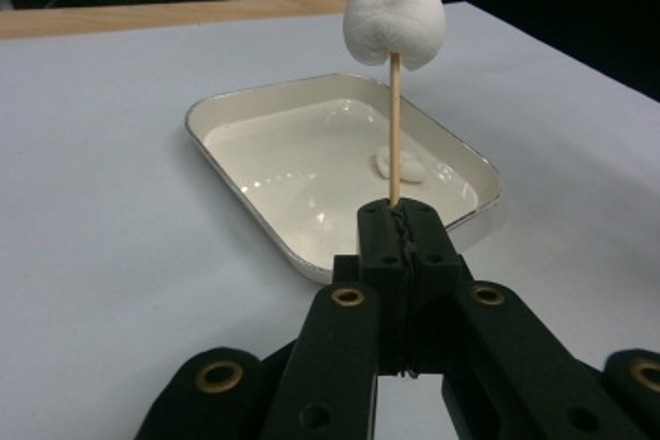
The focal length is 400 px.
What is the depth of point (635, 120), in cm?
40.5
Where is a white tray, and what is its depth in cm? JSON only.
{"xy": [288, 136], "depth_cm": 25.5}
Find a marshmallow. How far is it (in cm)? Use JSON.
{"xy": [396, 26], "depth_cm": 11.9}
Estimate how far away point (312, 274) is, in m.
0.174
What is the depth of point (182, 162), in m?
0.220
